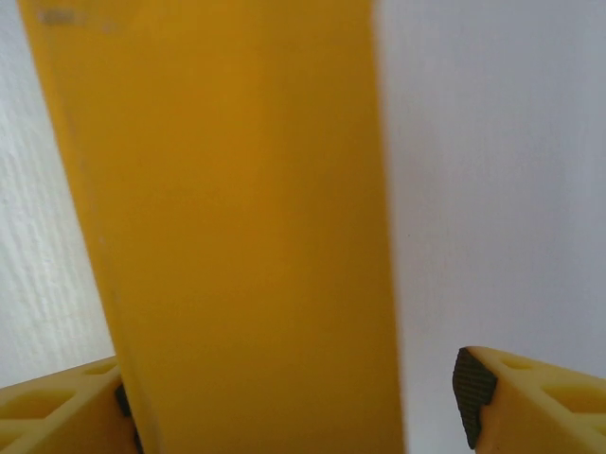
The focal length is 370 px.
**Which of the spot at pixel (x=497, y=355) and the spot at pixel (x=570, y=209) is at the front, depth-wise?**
spot at pixel (x=497, y=355)

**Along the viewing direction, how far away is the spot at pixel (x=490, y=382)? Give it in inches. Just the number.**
3.1

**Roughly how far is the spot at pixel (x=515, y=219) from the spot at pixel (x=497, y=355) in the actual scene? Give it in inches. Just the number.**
4.7

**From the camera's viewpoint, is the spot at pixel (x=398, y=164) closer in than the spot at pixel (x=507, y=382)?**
no

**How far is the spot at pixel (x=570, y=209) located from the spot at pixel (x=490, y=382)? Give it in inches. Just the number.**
6.1

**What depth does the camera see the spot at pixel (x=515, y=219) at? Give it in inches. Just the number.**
7.2

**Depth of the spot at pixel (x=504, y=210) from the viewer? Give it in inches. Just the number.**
7.1

